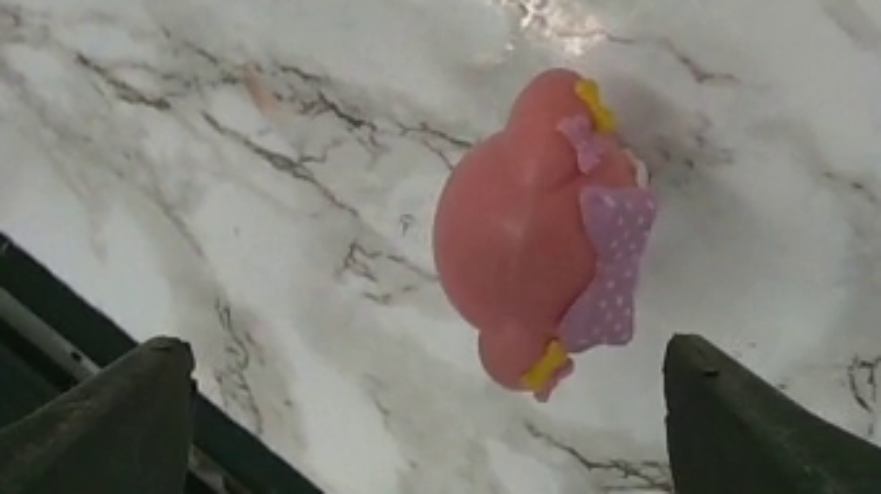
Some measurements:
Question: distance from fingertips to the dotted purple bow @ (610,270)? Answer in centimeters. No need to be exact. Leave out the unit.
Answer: 4

